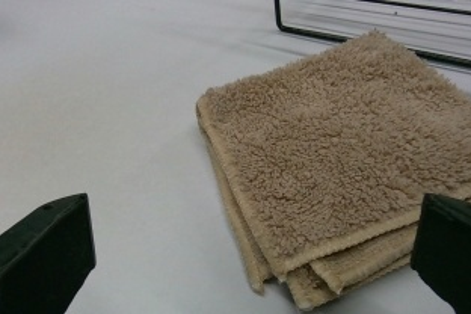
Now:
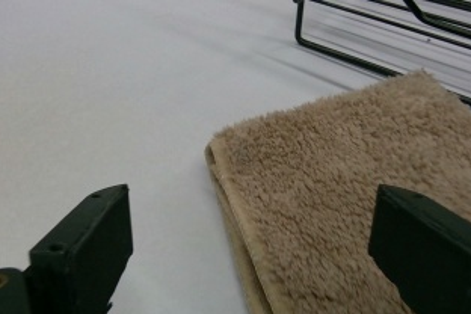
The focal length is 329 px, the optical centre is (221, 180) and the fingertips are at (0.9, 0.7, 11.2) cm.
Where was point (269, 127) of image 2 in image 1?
[244, 86]
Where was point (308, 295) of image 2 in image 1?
[270, 197]
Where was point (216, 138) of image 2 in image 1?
[201, 97]
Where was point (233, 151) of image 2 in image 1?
[214, 105]
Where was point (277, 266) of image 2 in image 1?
[245, 179]
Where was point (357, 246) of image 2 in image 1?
[312, 162]
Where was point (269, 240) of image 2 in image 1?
[239, 162]
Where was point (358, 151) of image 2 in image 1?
[320, 98]
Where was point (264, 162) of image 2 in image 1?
[240, 111]
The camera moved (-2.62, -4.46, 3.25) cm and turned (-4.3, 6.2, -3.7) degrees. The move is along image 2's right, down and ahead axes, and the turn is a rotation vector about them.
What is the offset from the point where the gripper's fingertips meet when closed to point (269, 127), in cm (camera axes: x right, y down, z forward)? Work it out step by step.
Match in image 1: (244, 86)
Lens distortion: small
With the camera's turn undone = (244, 86) rotated by (4.3, -6.2, 3.7) degrees = (215, 60)
Parallax in y = 60 − 127 = -67 px
Pixels from centre = 60 − 180 = -120 px
Depth = (focal length × move down − pixels from centre × move ahead) ÷ parallax = (329 × (-4.46) − (-120) × 3.25) ÷ (-67) = (-1467.34 − (-390)) ÷ (-67) = -1077.34 ÷ (-67) = 16.1 cm
Right of the camera = (x − centre x) × depth ÷ focal length = (269 − 221) × 16.1 ÷ 329 = 2.3 cm
Down from the camera = (y − centre y) × depth ÷ focal length = (127 − 180) × 16.1 ÷ 329 = -2.6 cm
From the fingertips = (right, down, depth) − fingertips = (2.3, -2.6, 16.1) − (0.9, 0.7, 11.2) = (1.4, -3.3, 4.9) cm
Would the fingertips close on that exact spot? no
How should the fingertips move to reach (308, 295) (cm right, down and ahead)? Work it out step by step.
Match in image 1: (270, 197)
Lens distortion: small
With the camera's turn undone = (270, 197) rotated by (4.3, -6.2, 3.7) degrees = (234, 174)
Parallax in y = 174 − 295 = -121 px
Pixels from centre = 174 − 180 = -6 px
Depth = (focal length × move down − pixels from centre × move ahead) ÷ parallax = (329 × (-4.46) − (-6) × 3.25) ÷ (-121) = (-1467.34 − (-19.5)) ÷ (-121) = -1447.84 ÷ (-121) = 12.0 cm
Right of the camera = (x − centre x) × depth ÷ focal length = (308 − 221) × 12.0 ÷ 329 = 3.2 cm
Down from the camera = (y − centre y) × depth ÷ focal length = (295 − 180) × 12.0 ÷ 329 = 4.2 cm
From the fingertips = (right, down, depth) − fingertips = (3.2, 4.2, 12.0) − (0.9, 0.7, 11.2) = (2.3, 3.5, 0.8) cm
Would the fingertips close on that exact spot? no
